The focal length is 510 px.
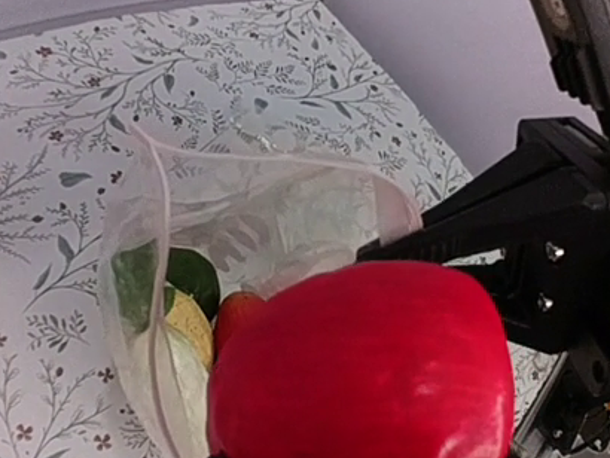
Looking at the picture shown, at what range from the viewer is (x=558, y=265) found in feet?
0.481

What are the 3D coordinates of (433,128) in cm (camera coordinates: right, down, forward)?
(20.3, -16.0, 77.7)

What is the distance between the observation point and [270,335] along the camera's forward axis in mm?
95

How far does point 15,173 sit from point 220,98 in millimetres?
262

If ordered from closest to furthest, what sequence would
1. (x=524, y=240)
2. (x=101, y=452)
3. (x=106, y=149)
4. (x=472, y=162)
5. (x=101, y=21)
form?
(x=524, y=240), (x=101, y=452), (x=106, y=149), (x=101, y=21), (x=472, y=162)

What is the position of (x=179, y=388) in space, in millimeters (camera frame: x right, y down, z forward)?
(-70, 88, 266)

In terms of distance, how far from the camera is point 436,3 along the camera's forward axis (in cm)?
74.5

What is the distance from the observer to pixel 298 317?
0.310ft

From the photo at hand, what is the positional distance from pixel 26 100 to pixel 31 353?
265 mm

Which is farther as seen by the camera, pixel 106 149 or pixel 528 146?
pixel 106 149

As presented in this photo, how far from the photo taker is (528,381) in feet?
1.912

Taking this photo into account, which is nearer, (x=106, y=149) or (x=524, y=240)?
(x=524, y=240)

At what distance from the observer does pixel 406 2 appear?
780mm

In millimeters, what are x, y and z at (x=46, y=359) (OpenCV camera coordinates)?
(-209, 103, 364)

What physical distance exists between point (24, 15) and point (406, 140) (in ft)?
1.800

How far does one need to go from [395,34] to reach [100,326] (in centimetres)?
67.3

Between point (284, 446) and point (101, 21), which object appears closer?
point (284, 446)

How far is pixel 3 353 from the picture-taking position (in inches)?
13.73

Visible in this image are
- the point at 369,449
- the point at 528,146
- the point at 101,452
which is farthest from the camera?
the point at 101,452

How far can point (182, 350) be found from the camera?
0.897ft

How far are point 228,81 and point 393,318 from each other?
1.900ft

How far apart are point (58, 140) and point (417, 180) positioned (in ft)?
1.507

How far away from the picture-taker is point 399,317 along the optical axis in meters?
0.088
